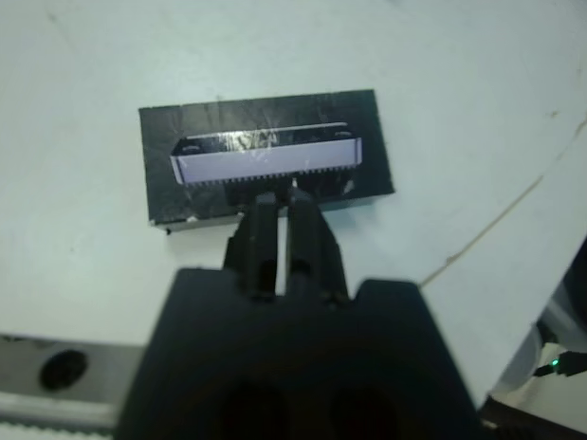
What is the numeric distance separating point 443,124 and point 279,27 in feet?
0.378

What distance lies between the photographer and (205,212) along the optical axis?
123 millimetres

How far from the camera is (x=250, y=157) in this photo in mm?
129

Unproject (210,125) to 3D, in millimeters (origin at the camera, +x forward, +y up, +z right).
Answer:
(130, 44, -39)

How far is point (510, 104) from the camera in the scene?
181 millimetres

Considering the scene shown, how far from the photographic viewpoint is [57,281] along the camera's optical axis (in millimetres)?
133

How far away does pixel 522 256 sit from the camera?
6.54 inches

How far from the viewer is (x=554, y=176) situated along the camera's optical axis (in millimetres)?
177

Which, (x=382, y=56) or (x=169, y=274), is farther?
(x=382, y=56)

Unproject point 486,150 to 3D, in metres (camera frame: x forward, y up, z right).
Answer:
(0.174, 0.042, 0.117)

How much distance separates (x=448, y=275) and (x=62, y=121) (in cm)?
22.7

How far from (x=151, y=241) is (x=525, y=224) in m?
0.213

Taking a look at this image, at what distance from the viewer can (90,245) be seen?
0.451 feet

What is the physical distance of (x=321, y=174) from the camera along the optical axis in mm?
133

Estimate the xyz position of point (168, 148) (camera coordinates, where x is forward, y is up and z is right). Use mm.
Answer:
(126, 33, -57)

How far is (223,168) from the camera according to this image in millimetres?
127

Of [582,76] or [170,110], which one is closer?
[170,110]

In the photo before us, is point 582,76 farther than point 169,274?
Yes

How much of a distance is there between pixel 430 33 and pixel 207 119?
15.6 cm

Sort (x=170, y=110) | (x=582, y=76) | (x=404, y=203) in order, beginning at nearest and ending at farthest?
(x=170, y=110) → (x=404, y=203) → (x=582, y=76)

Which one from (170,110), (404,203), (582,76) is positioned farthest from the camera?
(582,76)

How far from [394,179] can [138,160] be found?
0.465 ft

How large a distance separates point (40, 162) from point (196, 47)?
0.347 feet
